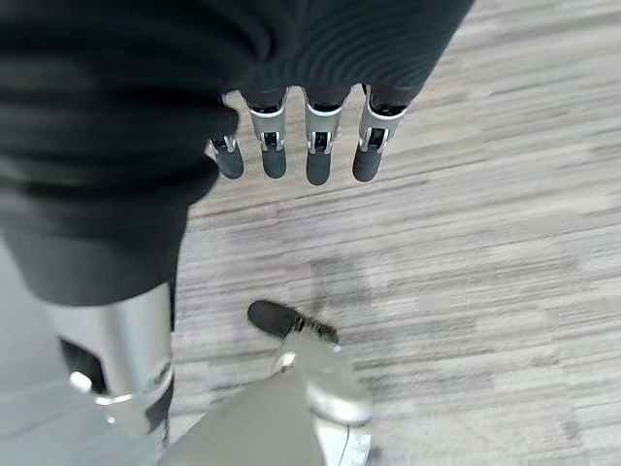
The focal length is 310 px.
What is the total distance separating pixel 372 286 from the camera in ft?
1.96

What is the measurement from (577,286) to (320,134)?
62.9 cm

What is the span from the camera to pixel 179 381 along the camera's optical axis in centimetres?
61.9

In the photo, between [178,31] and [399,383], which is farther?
[399,383]

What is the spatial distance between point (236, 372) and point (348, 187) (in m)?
0.44

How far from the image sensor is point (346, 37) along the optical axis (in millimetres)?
69

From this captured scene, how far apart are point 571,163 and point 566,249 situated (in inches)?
6.55

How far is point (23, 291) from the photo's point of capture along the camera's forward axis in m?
0.36

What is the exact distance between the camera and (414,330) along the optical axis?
57.3 centimetres

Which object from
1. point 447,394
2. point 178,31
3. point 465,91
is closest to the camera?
point 178,31

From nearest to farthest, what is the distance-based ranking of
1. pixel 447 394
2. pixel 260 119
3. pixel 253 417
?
pixel 260 119 → pixel 253 417 → pixel 447 394

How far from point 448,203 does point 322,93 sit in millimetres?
553

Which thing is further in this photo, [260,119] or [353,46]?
[260,119]

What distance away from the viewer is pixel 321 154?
18.6 cm

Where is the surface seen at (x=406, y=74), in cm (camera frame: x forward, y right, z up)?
(8.7, 3.1, 4.9)

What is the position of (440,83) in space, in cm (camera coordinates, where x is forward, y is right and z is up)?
(64.6, 30.4, 34.4)

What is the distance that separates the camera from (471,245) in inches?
22.97

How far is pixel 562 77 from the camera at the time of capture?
609 millimetres

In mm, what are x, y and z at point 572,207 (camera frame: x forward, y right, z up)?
(566, 514, 75)

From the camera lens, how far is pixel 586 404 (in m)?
0.51

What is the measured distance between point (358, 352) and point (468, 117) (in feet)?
1.71

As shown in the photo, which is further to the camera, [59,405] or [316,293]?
[316,293]

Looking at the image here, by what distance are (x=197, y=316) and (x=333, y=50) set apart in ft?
2.07
